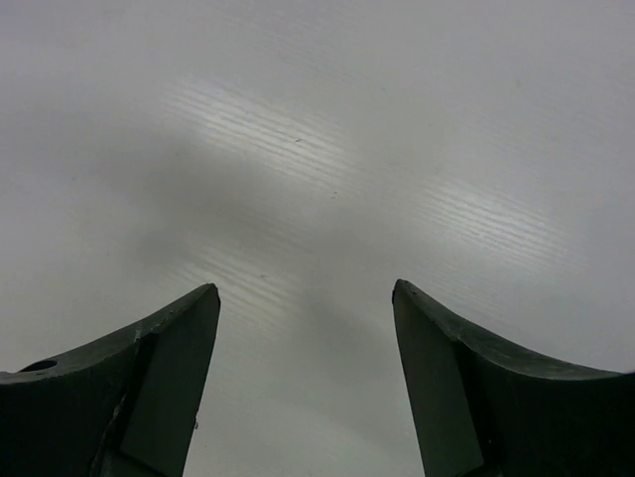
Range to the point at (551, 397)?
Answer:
Estimated at 4.9 cm.
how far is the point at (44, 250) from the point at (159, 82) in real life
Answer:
It's about 14.0 cm.
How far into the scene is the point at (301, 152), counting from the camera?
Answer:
Roughly 24.0 cm.
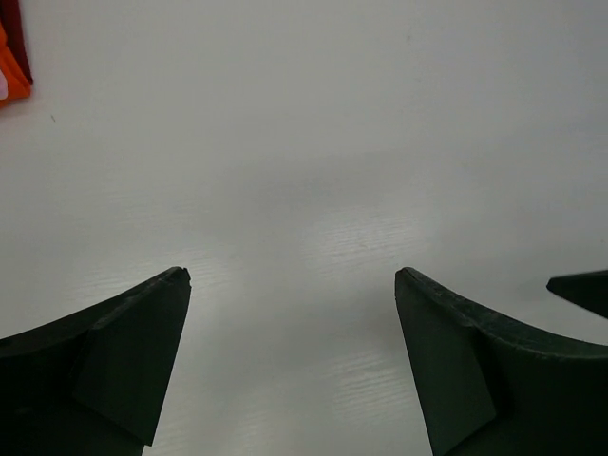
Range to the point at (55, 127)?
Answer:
Estimated at 32.5 cm.
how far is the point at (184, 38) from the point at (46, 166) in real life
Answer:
It's about 17.5 cm.
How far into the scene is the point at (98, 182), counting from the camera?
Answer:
Roughly 32.3 cm.
